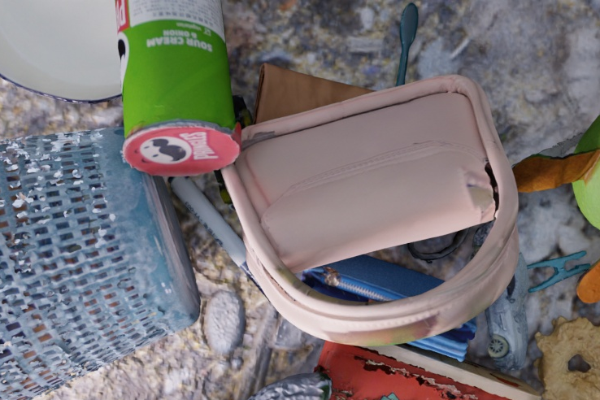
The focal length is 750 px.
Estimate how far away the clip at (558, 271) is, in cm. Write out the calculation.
Edge pixels: (527, 268), (586, 252)
Physical size ≈ 5.0 cm
Apparent size = √((586 - 527)² + (268 - 252)²) = 61 px
Distance = focal length × physical size / apparent size = 750 × 5.0 / 61 = 61.5 cm
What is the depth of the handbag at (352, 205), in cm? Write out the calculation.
Edge pixels: (224, 184), (516, 184)
Physical size ≈ 18.5 cm
Apparent size = 516 - 224 = 292 px
Distance = focal length × physical size / apparent size = 750 × 18.5 / 292 = 47.5 cm
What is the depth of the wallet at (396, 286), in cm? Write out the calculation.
Edge pixels: (307, 269), (463, 361)
Physical size ≈ 13.8 cm
Apparent size = √((463 - 307)² + (361 - 269)²) = 181 px
Distance = focal length × physical size / apparent size = 750 × 13.8 / 181 = 57.2 cm
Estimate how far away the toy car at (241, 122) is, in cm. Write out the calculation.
Edge pixels: (244, 99), (221, 197)
Physical size ≈ 8.0 cm
Apparent size = √((244 - 221)² + (197 - 99)²) = 101 px
Distance = focal length × physical size / apparent size = 750 × 8.0 / 101 = 59.4 cm
